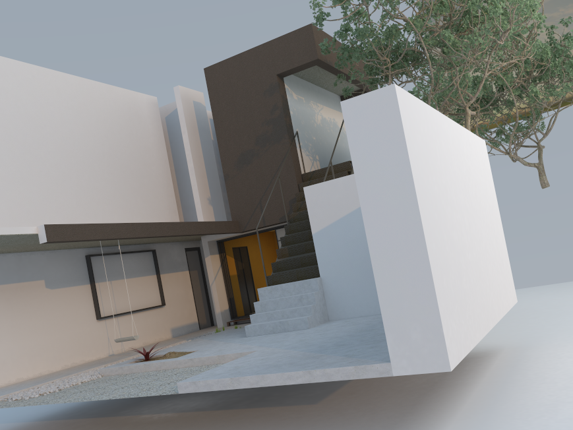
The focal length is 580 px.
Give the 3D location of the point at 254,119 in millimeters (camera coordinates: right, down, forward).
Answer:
(-678, -2045, 12630)

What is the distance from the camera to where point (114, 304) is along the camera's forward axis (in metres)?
11.7

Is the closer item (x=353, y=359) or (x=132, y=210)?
(x=353, y=359)

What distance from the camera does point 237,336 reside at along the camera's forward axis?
32.3 feet

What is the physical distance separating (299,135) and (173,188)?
357 cm

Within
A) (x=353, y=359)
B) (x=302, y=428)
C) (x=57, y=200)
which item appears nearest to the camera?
(x=353, y=359)

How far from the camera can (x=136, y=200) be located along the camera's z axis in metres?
13.0

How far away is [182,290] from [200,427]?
6.94m

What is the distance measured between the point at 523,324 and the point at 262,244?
7.51 m

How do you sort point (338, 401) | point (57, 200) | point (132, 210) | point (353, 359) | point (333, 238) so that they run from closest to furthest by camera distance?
point (353, 359), point (338, 401), point (333, 238), point (57, 200), point (132, 210)

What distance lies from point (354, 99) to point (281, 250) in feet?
19.6

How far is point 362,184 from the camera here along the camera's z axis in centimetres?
493

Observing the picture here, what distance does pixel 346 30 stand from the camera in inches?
430

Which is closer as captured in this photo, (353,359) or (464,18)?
(353,359)

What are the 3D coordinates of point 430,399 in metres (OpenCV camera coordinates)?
(1.57, 2.02, 6.26)

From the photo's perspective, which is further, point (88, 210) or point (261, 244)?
point (261, 244)

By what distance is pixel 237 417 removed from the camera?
281 inches

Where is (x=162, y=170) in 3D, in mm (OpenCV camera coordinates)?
(-2976, -1063, 14063)

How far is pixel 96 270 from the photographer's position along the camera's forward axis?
454 inches

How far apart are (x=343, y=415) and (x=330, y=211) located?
392 cm

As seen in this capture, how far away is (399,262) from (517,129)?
13622 millimetres

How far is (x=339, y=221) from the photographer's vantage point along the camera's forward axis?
9391mm

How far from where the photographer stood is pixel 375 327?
743cm
